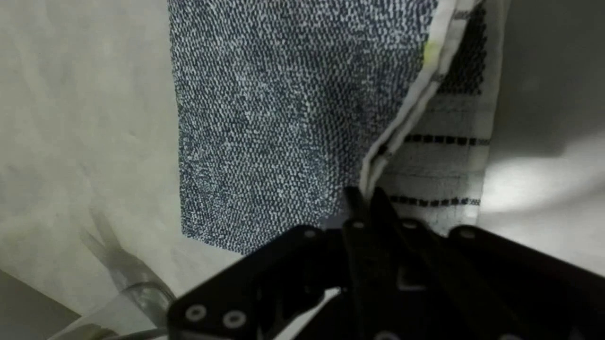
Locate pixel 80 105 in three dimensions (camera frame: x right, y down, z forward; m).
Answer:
(-0.232, -0.070, 0.363)

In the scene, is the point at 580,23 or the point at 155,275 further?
the point at 155,275

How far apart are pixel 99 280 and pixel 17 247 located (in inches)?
7.94

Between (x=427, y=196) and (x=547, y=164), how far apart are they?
66 millimetres

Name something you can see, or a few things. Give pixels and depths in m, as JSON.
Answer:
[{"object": "towel", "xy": [274, 127], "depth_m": 0.236}]

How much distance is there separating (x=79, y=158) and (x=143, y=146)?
0.11 m

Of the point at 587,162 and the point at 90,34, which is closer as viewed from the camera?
the point at 587,162

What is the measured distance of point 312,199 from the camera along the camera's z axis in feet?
0.78

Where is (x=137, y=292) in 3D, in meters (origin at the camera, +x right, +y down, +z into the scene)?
(-0.185, 0.136, 0.390)

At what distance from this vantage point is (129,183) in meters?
0.36

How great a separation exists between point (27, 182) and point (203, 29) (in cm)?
39.0

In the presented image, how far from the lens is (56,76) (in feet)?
1.21

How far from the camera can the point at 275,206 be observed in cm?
25.1

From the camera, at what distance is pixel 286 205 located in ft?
0.81

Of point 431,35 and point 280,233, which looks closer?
point 431,35

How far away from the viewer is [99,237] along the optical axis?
415mm

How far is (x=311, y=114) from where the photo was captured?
22.3 cm

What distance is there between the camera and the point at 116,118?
342mm
